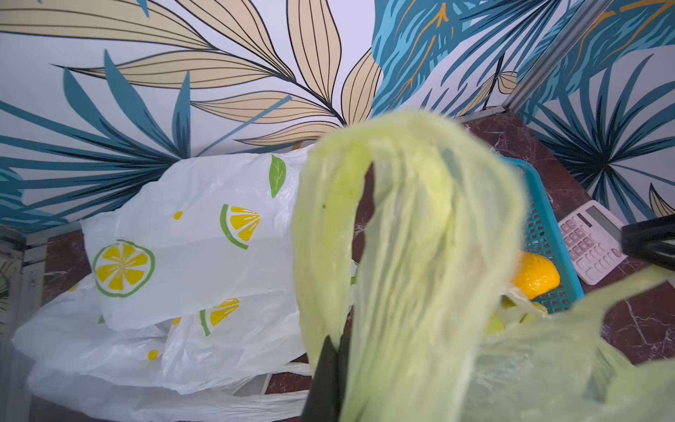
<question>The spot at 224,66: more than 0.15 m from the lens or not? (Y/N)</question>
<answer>Y</answer>
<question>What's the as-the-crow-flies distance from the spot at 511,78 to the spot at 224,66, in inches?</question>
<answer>28.7</answer>
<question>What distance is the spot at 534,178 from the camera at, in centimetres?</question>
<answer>44.8</answer>
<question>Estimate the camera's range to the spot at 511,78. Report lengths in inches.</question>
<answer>25.6</answer>
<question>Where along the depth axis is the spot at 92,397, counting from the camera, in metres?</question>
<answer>0.278</answer>
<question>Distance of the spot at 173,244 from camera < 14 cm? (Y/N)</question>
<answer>N</answer>
